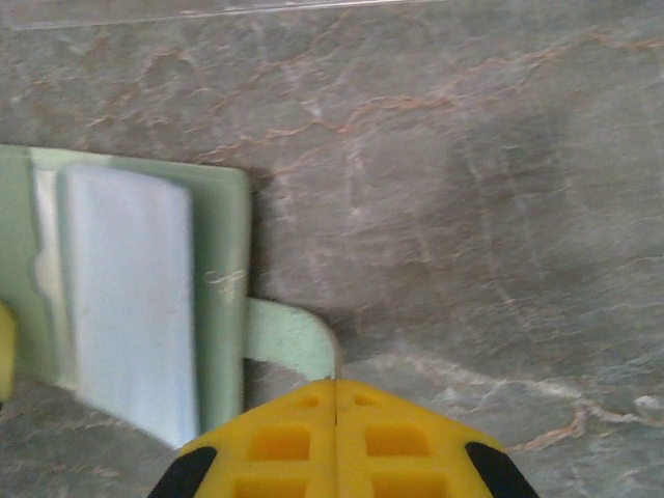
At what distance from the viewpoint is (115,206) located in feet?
0.47

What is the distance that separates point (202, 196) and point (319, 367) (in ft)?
0.22

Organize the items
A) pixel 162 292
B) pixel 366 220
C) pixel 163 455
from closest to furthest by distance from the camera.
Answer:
pixel 366 220 → pixel 162 292 → pixel 163 455

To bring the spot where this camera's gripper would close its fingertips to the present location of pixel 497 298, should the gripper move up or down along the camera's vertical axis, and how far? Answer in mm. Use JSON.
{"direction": "up", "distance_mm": 21}

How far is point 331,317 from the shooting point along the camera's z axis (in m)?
0.13

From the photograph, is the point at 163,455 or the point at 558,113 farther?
the point at 163,455

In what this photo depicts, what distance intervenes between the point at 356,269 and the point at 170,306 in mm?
67

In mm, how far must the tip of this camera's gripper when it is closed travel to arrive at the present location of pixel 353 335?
34

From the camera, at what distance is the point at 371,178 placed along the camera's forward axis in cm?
11.5

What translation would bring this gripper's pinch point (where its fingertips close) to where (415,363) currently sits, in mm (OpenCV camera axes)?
(23, 0, 27)

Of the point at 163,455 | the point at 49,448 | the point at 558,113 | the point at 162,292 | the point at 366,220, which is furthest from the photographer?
the point at 49,448

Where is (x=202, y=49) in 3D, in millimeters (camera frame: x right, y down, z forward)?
(-42, -62, 126)

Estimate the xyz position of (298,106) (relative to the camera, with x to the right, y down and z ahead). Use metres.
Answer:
(-0.011, -0.041, 0.119)

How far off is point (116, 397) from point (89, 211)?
2.94 inches

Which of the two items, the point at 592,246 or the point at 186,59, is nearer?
the point at 592,246

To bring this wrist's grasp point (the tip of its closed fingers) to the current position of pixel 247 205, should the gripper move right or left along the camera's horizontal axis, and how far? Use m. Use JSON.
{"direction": "left", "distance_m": 0.028}

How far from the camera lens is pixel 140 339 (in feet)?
0.49

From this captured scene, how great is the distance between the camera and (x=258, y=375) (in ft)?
0.46

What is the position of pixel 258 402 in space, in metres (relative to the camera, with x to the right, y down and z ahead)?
(-0.028, 0.056, 0.144)

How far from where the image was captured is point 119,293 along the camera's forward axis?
0.15m

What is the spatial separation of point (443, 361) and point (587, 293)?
4.2 centimetres

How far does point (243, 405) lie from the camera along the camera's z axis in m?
0.15

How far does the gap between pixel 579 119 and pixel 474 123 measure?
0.02 meters

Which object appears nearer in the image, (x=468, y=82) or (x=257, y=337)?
(x=468, y=82)

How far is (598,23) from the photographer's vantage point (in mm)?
90

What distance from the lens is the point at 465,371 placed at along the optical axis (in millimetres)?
115

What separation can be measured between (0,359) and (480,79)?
0.658 ft
